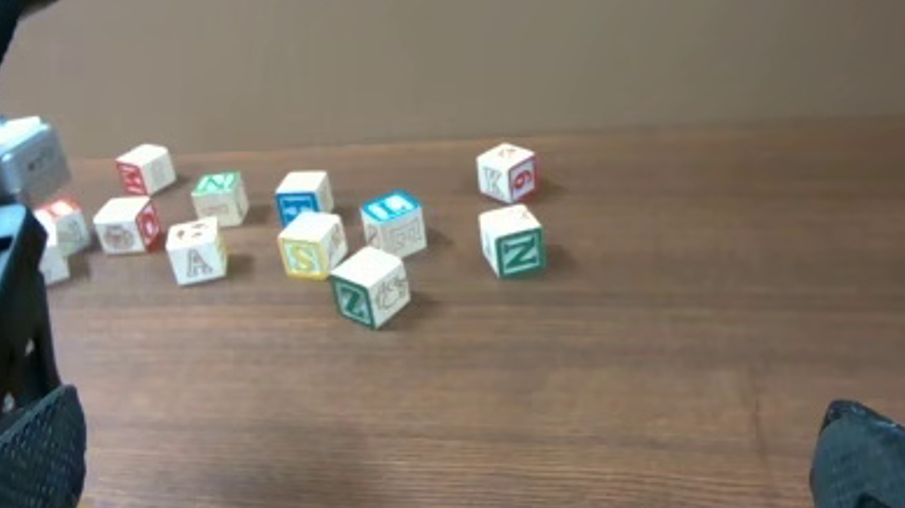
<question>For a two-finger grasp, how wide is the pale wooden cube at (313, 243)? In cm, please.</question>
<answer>4.3</answer>
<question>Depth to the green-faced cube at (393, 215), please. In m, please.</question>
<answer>0.474</answer>
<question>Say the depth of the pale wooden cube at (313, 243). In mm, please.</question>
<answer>462</answer>
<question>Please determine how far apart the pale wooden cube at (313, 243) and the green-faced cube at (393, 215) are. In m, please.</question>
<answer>0.052</answer>
